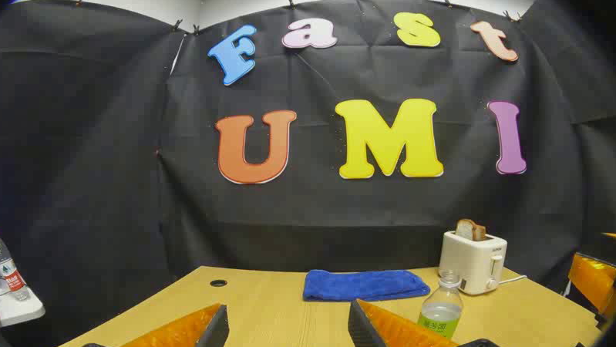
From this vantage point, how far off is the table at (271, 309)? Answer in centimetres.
Around 46.5 centimetres
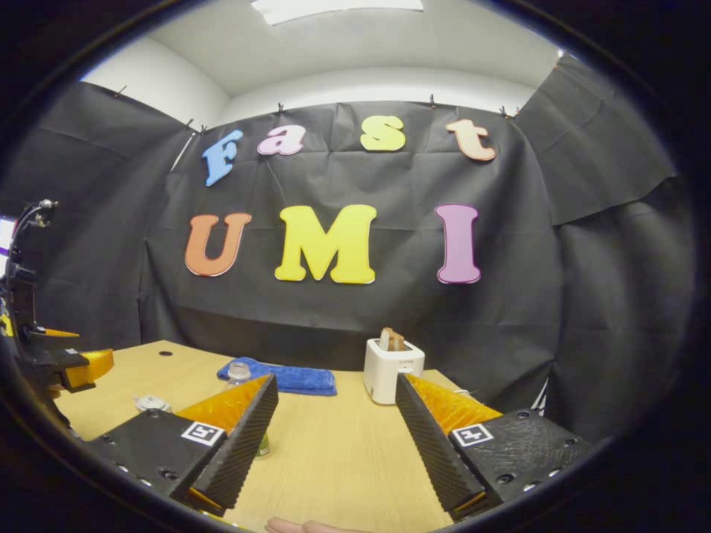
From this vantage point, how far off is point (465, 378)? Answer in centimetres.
Around 68.3 centimetres
